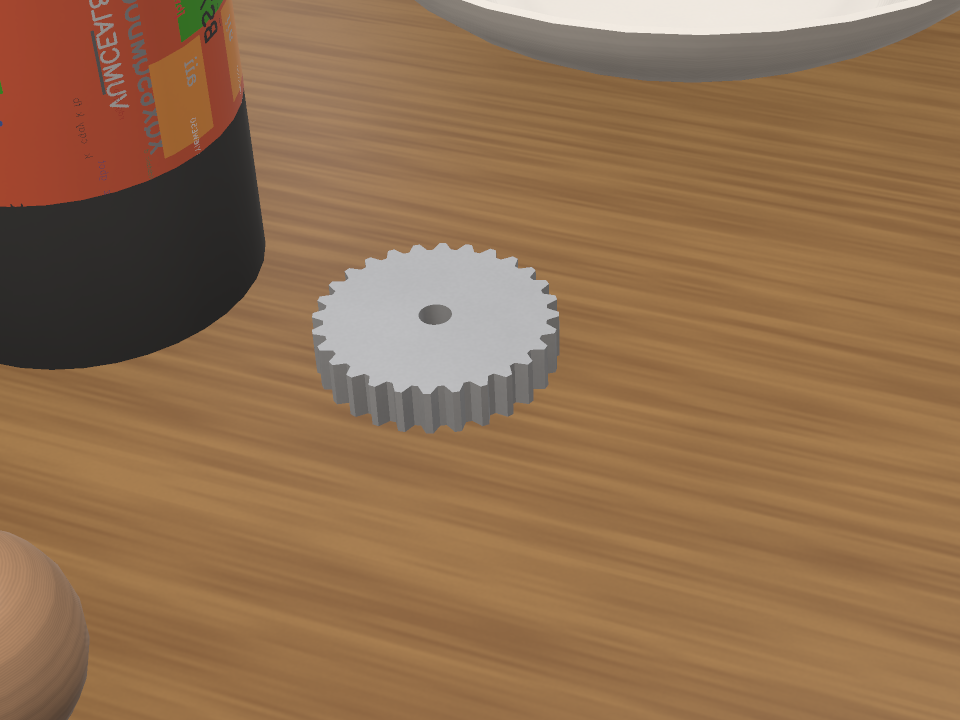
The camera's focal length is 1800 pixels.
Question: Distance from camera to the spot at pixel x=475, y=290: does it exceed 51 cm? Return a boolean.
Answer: false

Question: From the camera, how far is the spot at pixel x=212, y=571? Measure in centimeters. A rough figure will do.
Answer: 32

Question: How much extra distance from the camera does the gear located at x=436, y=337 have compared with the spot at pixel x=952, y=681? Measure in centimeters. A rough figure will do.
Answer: 6

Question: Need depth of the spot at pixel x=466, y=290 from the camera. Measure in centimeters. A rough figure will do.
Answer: 37

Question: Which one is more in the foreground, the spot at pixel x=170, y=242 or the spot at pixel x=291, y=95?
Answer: spot at pixel x=170, y=242

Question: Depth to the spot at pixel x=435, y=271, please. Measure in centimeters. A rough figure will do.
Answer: 37

